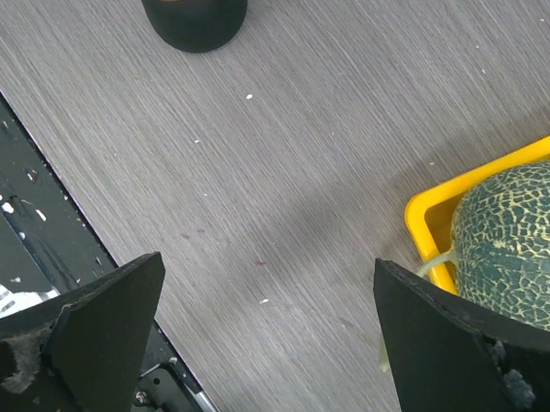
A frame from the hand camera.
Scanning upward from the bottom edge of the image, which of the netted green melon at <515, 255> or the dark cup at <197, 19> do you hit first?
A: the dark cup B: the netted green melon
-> B: the netted green melon
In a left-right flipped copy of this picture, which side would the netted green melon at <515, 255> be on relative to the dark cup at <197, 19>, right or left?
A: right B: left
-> B: left
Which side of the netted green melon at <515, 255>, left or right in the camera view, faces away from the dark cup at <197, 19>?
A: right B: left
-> A: right
